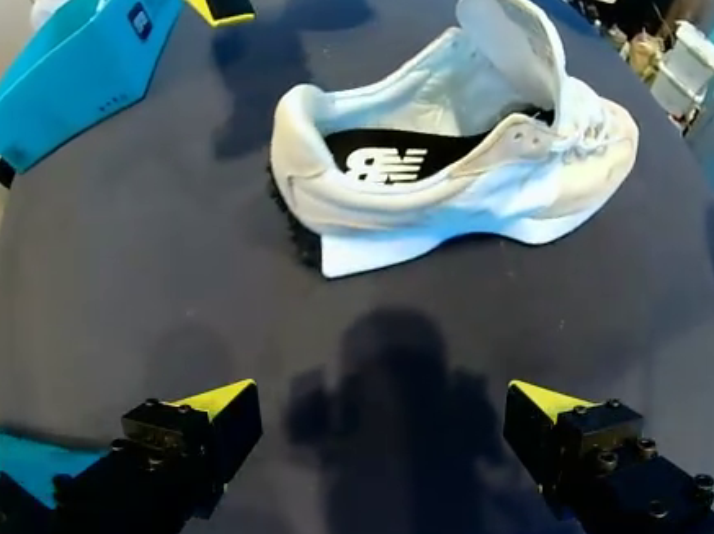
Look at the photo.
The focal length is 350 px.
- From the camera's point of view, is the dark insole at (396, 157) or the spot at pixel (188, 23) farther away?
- the spot at pixel (188, 23)
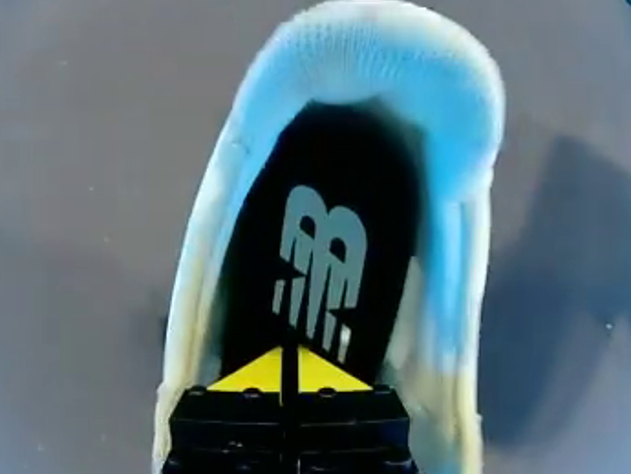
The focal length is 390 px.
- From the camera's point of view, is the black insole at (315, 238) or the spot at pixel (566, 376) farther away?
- the spot at pixel (566, 376)
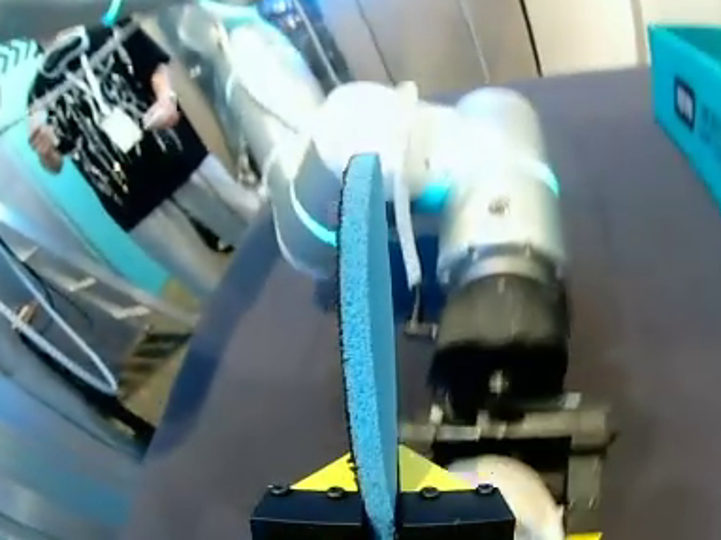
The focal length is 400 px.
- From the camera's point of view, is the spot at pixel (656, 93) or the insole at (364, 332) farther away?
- the spot at pixel (656, 93)
